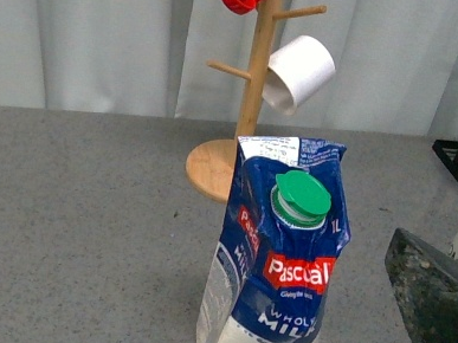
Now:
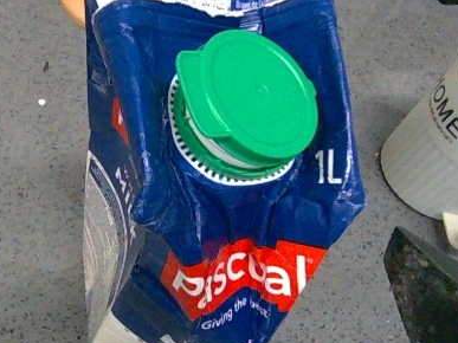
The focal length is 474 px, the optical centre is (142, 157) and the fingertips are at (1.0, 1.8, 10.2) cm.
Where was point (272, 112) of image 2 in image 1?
[311, 198]
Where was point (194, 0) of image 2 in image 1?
[282, 160]
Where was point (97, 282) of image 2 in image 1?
[210, 336]
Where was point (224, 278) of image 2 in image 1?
[292, 275]
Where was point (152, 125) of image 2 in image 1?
[265, 199]
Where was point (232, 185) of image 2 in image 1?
[296, 228]
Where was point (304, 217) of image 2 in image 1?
[326, 245]
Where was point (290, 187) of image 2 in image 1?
[321, 235]
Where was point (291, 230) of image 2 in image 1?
[321, 251]
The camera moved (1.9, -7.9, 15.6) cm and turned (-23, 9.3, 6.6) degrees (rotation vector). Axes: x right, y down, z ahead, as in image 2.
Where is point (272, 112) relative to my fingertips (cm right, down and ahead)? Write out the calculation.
Same point in image 1: (311, 198)
Lens distortion: small
Without the rotation = (311, 198) rotated by (23, -9.3, -6.6) degrees = (227, -11)
Disparity in y = -11 − 112 = -123 px
Pixels from centre = -11 − 157 = -168 px
Depth = (focal length × move down − pixels from centre × move ahead) / disparity = (474 × (-7.9) − (-168) × 15.6) / (-123) = (-3744.6 − (-2620.8)) / (-123) = -1123.8 / (-123) = 9.1 cm
Right of the camera = (x − centre x) × depth / focal length = (272 − 142) × 9.1 / 474 = 2.5 cm
Down from the camera = (y − centre y) × depth / focal length = (112 − 157) × 9.1 / 474 = -0.9 cm
From the fingertips = (right, down, depth) − fingertips = (2.5, -0.9, 9.1) − (1.0, 1.8, 10.2) = (1.5, -2.7, -1.1) cm
If I closed now, would that point be between the fingertips? no
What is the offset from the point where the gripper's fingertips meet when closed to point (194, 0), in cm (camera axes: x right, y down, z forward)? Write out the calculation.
Same point in image 1: (282, 160)
Lens distortion: small
Without the rotation = (282, 160) rotated by (23, -9.3, -6.6) degrees = (197, -50)
Disparity in y = -50 − 0 = -50 px
Pixels from centre = -50 − 157 = -207 px
Depth = (focal length × move down − pixels from centre × move ahead) / disparity = (474 × (-7.9) − (-207) × 15.6) / (-50) = (-3744.6 − (-3229.2)) / (-50) = -515.4 / (-50) = 10.3 cm
Right of the camera = (x − centre x) × depth / focal length = (194 − 142) × 10.3 / 474 = 1.1 cm
Down from the camera = (y − centre y) × depth / focal length = (0 − 157) × 10.3 / 474 = -3.4 cm
From the fingertips = (right, down, depth) − fingertips = (1.1, -3.4, 10.3) − (1.0, 1.8, 10.2) = (0.1, -5.2, 0.1) cm
If I closed now, would that point be between the fingertips? no
